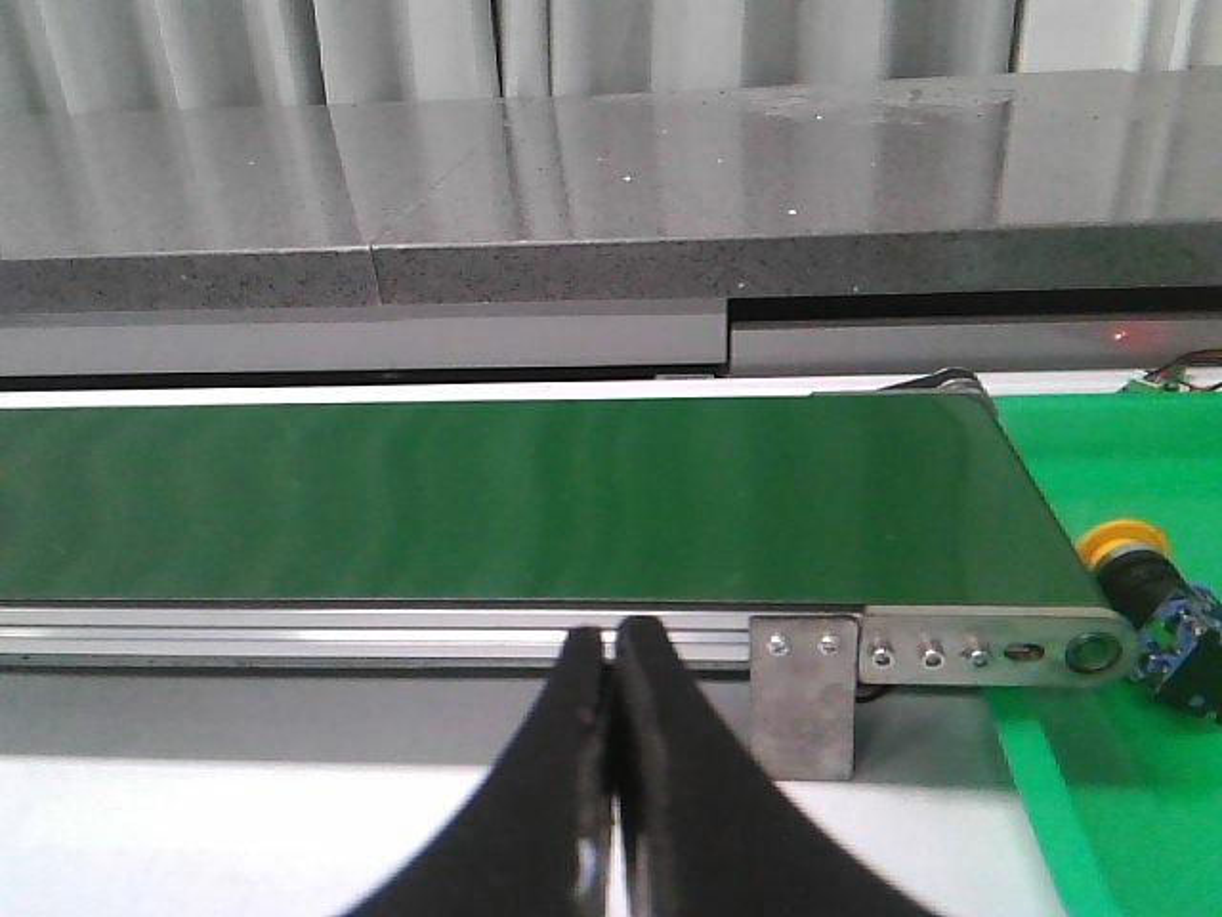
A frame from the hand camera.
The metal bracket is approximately 0.031 metres in width.
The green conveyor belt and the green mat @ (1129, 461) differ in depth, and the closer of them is the green conveyor belt.
